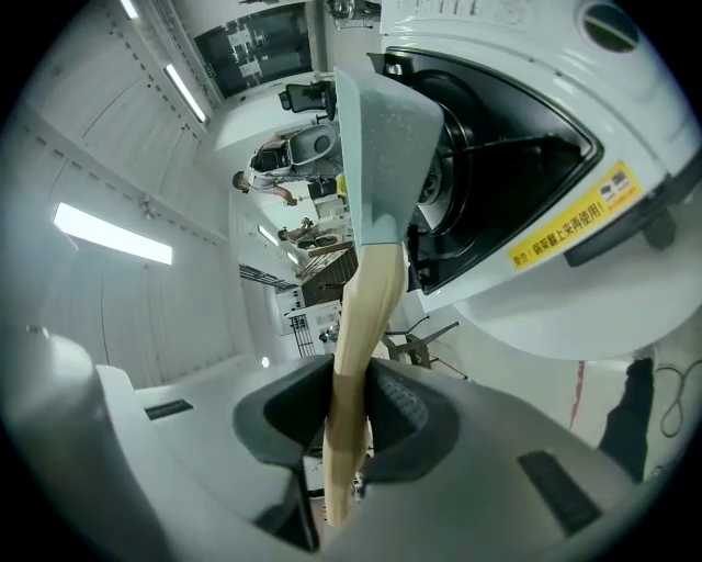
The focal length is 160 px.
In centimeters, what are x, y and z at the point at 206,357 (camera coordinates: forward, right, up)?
(162.7, -189.8, -104.9)

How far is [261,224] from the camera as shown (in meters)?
4.128

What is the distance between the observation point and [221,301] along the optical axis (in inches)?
88.96

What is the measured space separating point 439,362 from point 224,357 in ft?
9.392

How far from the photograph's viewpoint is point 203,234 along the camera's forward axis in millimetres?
2037

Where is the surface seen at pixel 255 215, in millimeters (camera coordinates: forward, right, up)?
(3724, -2461, 1568)

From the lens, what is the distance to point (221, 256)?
96.54 inches

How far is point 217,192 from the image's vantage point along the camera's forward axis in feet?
8.219

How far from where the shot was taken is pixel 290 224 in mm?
4538

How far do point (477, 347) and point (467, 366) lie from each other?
0.819ft

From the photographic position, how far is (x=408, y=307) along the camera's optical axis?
2214 mm

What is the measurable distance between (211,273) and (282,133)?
2.507 meters

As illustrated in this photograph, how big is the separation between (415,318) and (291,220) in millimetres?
4029

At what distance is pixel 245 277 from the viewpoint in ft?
15.335

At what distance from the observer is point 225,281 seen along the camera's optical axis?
2401 millimetres

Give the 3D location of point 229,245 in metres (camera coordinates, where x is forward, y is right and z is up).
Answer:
(2.504, -2.146, 0.563)
